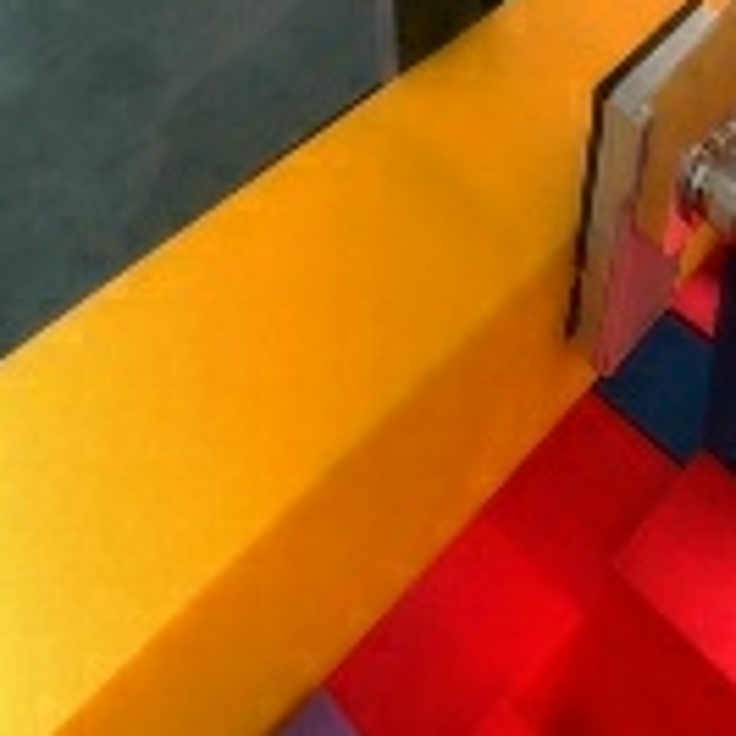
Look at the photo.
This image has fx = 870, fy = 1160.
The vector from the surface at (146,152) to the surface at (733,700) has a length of 277 mm.
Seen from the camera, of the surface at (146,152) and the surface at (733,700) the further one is the surface at (146,152).
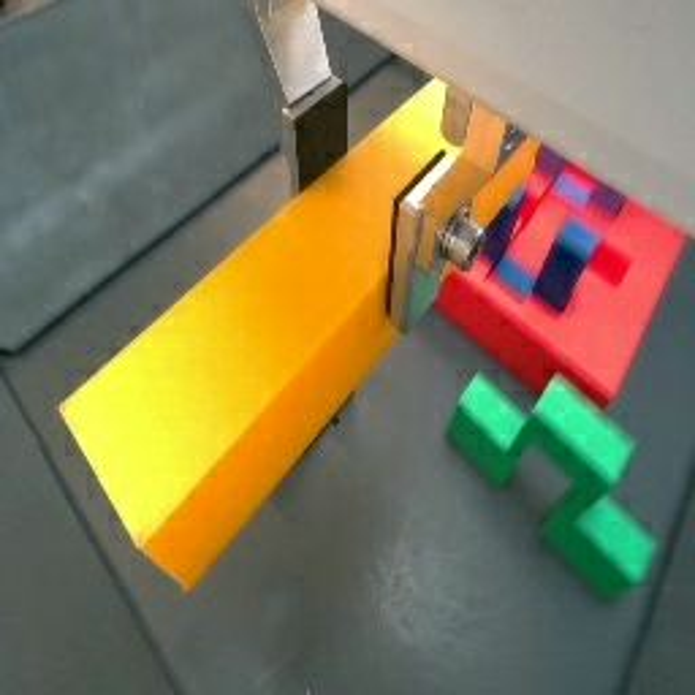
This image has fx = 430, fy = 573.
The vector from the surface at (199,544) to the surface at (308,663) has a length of 235 mm.
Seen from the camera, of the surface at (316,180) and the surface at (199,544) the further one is the surface at (316,180).
